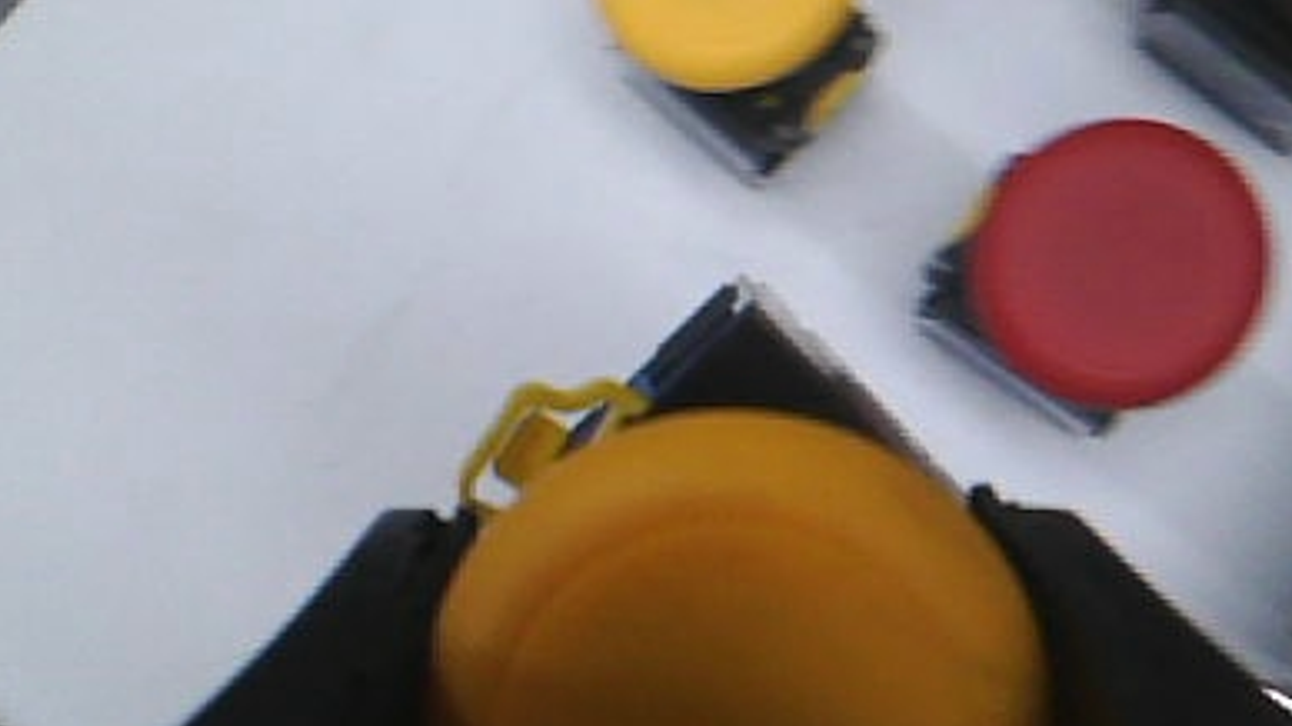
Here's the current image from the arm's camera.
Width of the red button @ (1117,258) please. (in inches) Roughly 1.4 in
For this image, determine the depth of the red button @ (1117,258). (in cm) Roughly 21.0 cm
